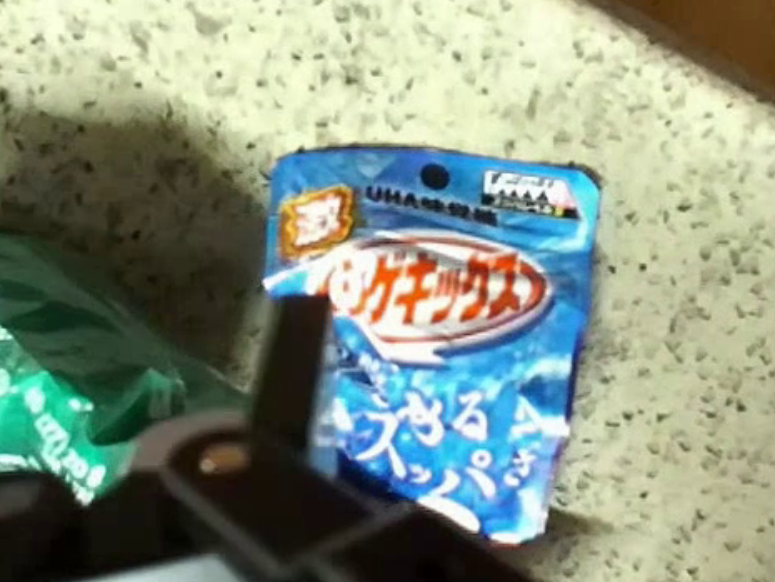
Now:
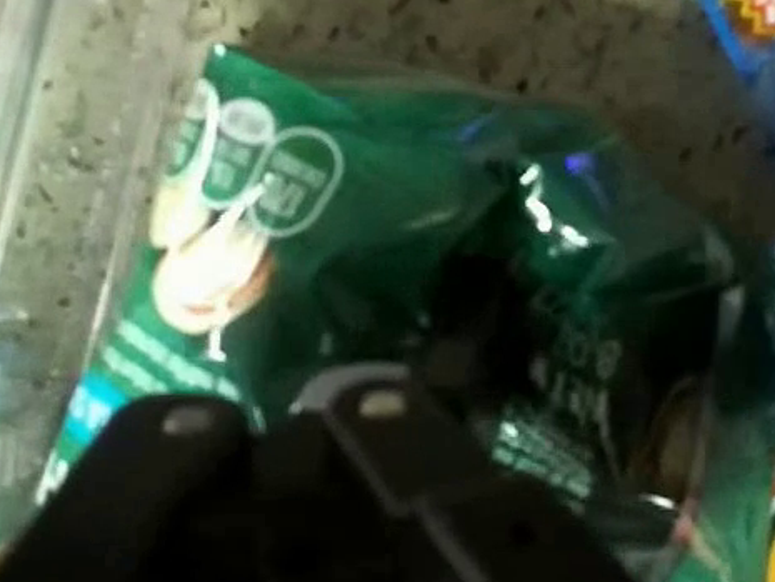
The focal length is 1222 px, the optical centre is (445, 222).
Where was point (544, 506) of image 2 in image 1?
on the gripper
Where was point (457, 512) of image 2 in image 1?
on the gripper
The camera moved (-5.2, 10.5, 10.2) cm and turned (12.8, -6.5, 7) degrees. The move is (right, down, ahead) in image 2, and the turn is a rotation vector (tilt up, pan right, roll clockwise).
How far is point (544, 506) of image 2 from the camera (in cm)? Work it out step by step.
Same point in image 1: it moves with the camera, so can't triangulate
Depth by eye ≈ 10.1 cm
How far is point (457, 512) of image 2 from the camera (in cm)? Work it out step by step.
Same point in image 1: it moves with the camera, so can't triangulate
Depth by eye ≈ 10.2 cm
